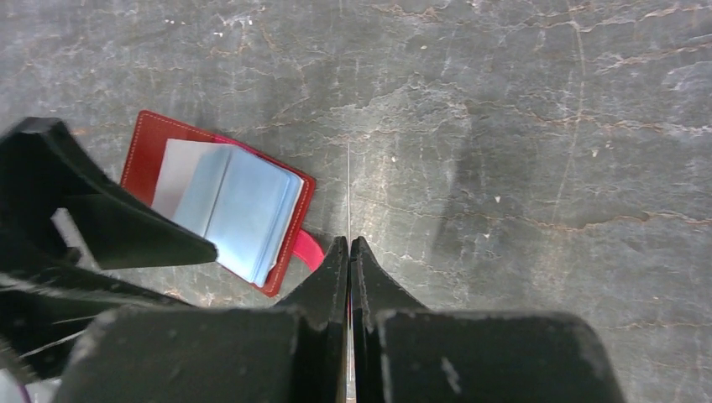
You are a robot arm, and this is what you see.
Comparing point 123,205 with point 356,25, the object at greater depth is point 356,25.
Between point 112,96 and point 500,158, the one closer to the camera is point 500,158.
From the camera's viewpoint, the farther of point 405,18 and point 139,172 is point 139,172.
The depth of point 248,210 is 11.5 in.
The segment joining point 139,172 and point 112,96 has a length of 5.1 in.
